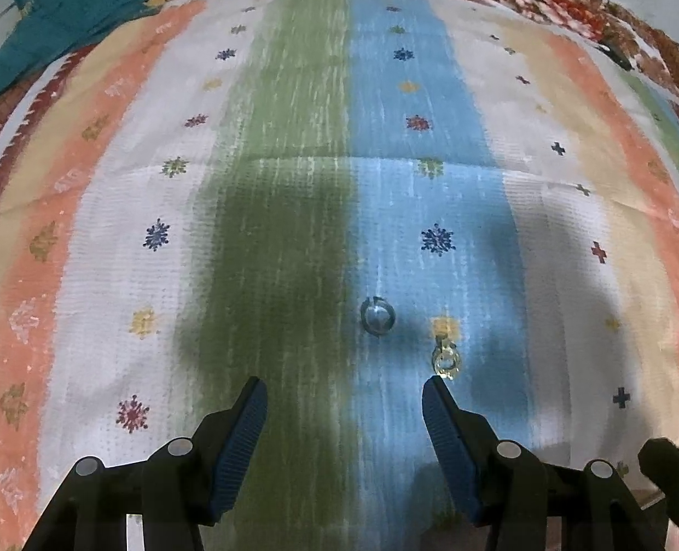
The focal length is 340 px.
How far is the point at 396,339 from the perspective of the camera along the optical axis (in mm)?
185

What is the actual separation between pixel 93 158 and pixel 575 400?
0.43 metres

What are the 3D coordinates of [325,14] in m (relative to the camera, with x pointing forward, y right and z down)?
(0.331, -0.018, -0.332)

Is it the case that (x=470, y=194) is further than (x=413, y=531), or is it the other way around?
(x=470, y=194)

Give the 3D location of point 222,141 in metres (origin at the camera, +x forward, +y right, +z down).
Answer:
(0.238, -0.091, -0.106)

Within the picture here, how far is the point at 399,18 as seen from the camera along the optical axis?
1.100 ft

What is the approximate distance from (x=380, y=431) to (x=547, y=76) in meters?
0.44

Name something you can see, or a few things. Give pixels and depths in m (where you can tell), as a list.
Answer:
- silver ring (378, 316)
- teal cloth (65, 12)
- gold earring (445, 361): 0.181 m
- striped patterned cloth (65, 269): 0.193 m

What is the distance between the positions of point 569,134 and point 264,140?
0.30m

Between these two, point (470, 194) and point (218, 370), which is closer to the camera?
point (218, 370)

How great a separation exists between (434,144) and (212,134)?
17.6 cm

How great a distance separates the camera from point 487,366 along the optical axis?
181 mm

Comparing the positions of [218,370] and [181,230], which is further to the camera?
[181,230]

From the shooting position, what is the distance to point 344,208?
21.7 cm

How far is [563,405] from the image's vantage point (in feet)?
0.56

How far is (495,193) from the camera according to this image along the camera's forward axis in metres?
0.23

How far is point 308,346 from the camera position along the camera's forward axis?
0.592 feet

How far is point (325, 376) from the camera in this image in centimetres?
17.4
